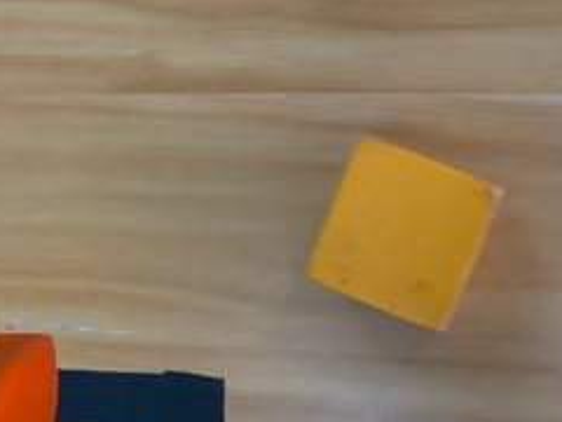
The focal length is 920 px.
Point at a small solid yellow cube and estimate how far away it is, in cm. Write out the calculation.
Position in the image: (408, 221)
Edges: (373, 306), (433, 161)
Span in pixels = √((433 - 373)² + (306 - 161)²) = 157 px
Real span ≈ 4.0 cm
Depth = focal length · real span / span in pixels = 920 · 4.0 / 157 = 23.4 cm
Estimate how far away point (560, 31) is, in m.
0.26
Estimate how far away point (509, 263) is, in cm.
26.8
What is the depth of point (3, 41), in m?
0.29
